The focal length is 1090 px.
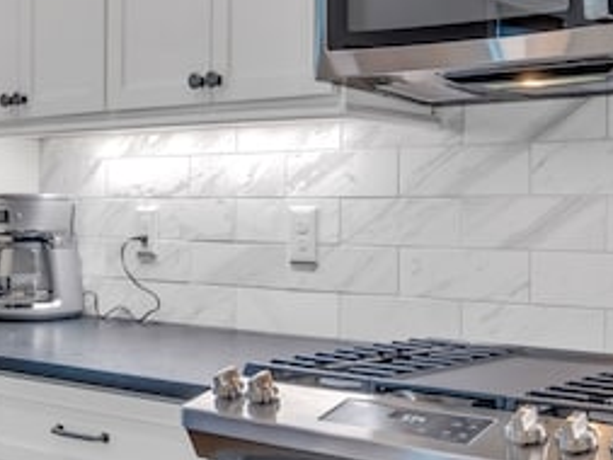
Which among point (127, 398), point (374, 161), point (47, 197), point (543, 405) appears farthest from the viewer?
point (47, 197)

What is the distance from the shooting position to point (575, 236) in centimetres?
206

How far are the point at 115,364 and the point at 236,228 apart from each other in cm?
67

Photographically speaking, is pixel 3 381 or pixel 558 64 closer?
pixel 558 64

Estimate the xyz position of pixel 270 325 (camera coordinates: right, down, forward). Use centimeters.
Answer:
(-8, 22, 252)

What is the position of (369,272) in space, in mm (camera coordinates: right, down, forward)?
(135, 91, 2350)

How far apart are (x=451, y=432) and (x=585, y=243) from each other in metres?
0.72

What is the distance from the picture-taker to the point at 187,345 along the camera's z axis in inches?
90.3

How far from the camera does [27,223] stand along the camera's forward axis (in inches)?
107

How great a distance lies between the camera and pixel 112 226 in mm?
2839

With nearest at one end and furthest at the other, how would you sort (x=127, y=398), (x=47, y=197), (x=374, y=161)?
(x=127, y=398) → (x=374, y=161) → (x=47, y=197)

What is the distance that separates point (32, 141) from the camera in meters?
3.02

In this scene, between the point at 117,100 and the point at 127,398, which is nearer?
the point at 127,398

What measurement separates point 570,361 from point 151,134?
127 centimetres

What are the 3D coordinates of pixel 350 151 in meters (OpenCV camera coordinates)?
(0.10, -0.17, 2.38)

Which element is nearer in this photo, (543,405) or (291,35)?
(543,405)

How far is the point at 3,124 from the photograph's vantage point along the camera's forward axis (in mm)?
2638

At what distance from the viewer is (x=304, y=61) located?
6.87 ft

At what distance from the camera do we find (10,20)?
2.61 meters

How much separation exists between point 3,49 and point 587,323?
1.52 meters

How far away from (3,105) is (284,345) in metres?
0.91

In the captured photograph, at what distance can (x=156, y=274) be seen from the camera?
108 inches

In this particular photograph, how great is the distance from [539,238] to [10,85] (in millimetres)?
1316
